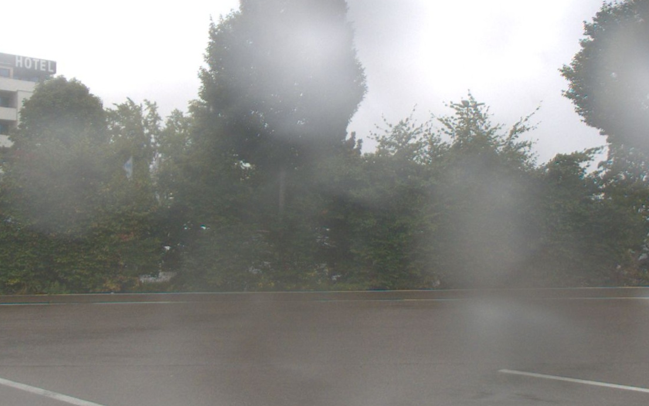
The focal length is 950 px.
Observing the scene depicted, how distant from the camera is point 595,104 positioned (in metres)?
18.8

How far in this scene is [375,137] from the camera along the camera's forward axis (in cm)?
1824

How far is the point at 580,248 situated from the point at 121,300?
844cm

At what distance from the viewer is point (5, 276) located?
1708 cm

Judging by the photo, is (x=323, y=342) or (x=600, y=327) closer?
(x=323, y=342)

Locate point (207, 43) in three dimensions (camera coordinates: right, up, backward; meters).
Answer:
(-2.15, 2.80, -17.35)

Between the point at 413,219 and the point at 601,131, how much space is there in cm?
450

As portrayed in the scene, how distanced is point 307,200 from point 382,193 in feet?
4.59

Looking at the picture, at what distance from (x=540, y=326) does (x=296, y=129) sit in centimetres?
706

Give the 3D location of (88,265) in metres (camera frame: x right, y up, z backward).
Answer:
(-4.32, -1.09, -17.15)

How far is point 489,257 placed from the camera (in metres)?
17.5

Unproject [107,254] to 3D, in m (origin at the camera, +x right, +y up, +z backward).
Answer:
(-3.98, -0.89, -17.19)

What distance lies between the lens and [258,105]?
56.2 feet

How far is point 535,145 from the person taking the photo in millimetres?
19056

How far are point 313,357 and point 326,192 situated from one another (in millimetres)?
8788

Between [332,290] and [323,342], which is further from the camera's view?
[332,290]

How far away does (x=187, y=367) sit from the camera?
29.6 ft

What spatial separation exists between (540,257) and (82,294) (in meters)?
8.45

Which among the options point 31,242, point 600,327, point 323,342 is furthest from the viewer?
point 31,242

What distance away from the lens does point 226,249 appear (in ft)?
57.1

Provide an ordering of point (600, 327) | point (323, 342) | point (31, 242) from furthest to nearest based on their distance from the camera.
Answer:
1. point (31, 242)
2. point (600, 327)
3. point (323, 342)

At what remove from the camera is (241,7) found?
723 inches

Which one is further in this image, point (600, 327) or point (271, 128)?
point (271, 128)
